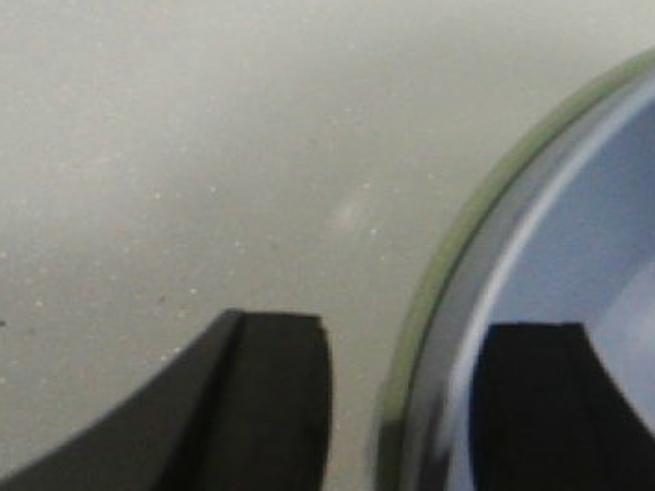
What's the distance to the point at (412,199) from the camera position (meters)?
0.176

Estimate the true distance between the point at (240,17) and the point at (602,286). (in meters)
0.085

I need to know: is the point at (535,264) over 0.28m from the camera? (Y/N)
N

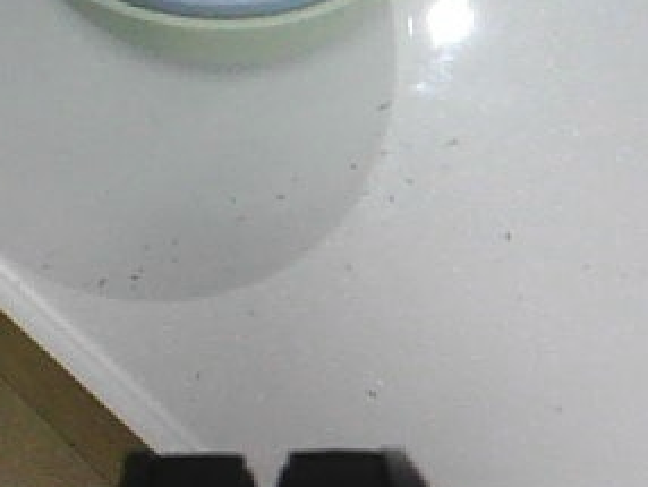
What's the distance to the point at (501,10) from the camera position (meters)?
0.341

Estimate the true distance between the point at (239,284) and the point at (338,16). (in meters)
0.078

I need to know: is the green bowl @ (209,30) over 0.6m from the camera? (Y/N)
N

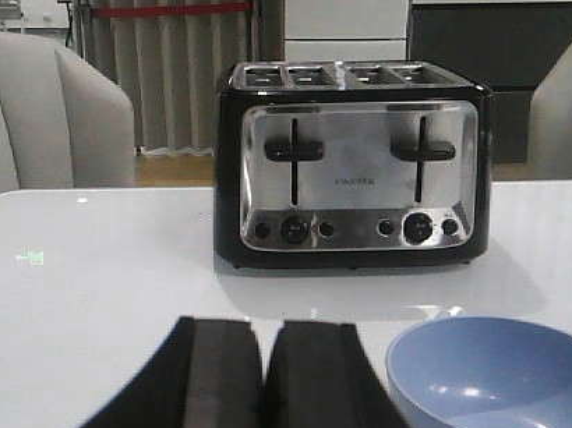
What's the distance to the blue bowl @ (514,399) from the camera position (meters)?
0.440

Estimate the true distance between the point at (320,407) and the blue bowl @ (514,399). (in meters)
0.389

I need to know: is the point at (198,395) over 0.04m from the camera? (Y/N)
Y

